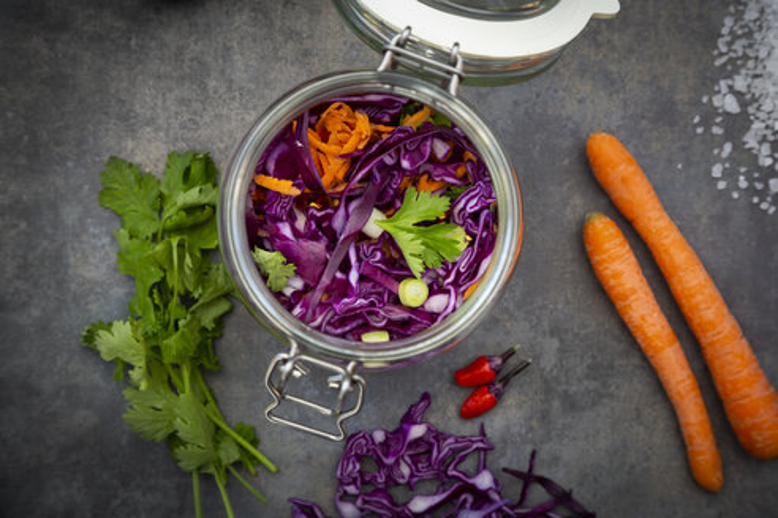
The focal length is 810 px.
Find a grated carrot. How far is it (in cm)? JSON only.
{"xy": [337, 141], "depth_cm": 31.6}
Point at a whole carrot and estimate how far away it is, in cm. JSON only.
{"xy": [653, 341], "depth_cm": 37.6}
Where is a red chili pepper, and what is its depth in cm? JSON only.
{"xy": [483, 368], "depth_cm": 36.7}
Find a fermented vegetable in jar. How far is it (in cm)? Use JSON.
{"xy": [372, 217], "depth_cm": 31.8}
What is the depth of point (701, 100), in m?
0.390
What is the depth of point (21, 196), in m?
0.380
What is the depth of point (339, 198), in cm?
32.0
